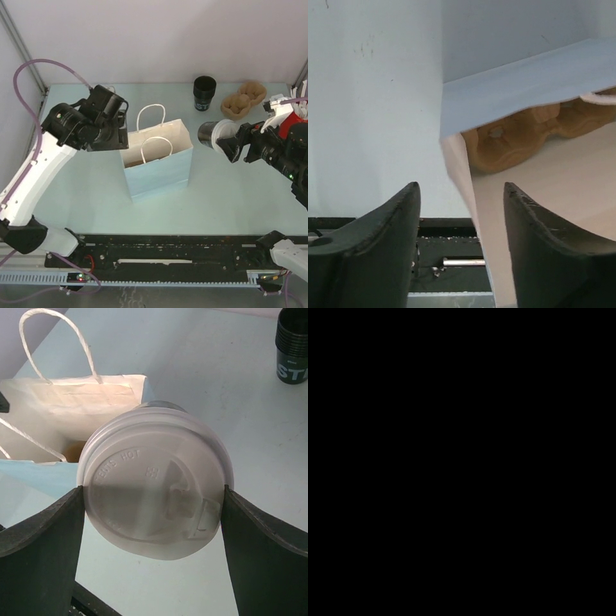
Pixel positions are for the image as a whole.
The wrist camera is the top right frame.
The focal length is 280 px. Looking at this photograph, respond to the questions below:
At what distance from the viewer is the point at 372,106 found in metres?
0.387

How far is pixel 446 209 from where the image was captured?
0.447 m

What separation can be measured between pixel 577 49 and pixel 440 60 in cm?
18.2

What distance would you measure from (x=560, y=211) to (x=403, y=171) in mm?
257

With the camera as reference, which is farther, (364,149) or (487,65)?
(364,149)

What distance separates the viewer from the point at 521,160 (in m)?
0.342

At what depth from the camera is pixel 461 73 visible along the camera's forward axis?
37.8 cm

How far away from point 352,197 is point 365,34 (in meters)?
0.240

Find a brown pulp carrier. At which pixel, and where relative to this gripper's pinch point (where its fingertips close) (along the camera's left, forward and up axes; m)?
(517,132), offset (-0.070, 0.197, 0.046)

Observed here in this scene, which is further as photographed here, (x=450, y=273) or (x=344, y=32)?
(x=450, y=273)

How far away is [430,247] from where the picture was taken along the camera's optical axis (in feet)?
1.533

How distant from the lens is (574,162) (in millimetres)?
308

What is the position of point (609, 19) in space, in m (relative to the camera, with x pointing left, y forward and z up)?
(-0.198, 0.364, 0.179)

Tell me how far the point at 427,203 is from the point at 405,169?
0.068m

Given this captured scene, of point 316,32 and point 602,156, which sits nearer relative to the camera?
point 602,156

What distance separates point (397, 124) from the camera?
0.397 metres

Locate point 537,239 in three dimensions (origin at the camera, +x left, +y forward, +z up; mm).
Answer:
(-21, 77, -24)

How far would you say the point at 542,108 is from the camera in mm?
319
